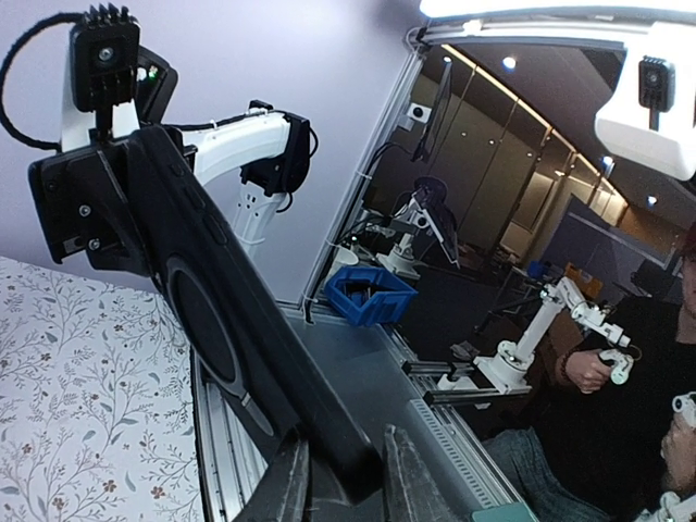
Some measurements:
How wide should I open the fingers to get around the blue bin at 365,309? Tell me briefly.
About 23.8 cm, judging by the image.
